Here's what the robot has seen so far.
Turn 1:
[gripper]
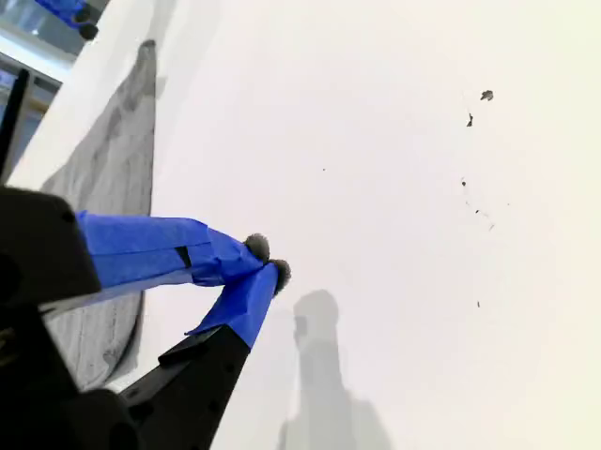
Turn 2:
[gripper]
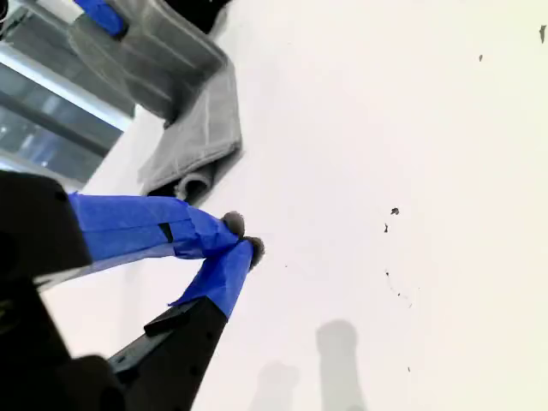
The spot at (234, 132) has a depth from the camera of 0.34 m.
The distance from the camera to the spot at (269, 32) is 0.39 m.
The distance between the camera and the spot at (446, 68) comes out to 0.19 m.
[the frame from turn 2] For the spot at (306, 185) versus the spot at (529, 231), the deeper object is the spot at (306, 185).
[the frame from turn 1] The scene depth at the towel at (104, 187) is 0.38 m.
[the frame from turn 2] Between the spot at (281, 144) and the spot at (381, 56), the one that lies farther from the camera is the spot at (281, 144).
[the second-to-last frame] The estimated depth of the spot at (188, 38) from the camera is 0.34 m.
